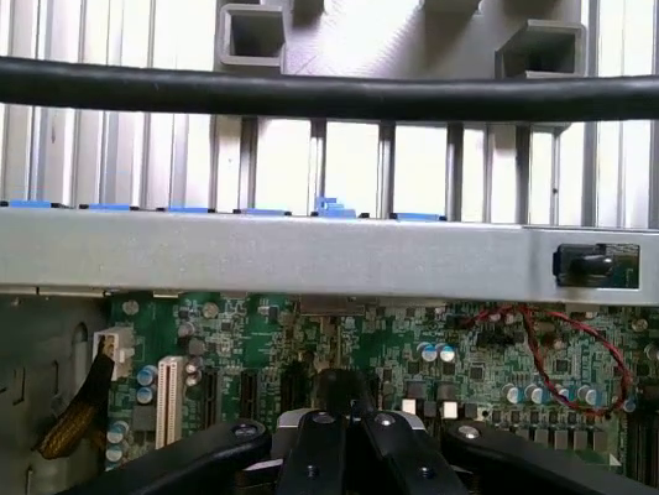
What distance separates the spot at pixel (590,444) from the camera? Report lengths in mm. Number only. 258
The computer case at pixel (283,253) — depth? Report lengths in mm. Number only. 102
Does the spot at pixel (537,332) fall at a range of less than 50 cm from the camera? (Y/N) Y
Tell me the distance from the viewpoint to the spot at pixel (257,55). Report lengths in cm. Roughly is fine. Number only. 27
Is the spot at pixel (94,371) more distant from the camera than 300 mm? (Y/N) N
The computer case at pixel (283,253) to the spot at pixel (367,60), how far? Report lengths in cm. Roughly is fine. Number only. 21
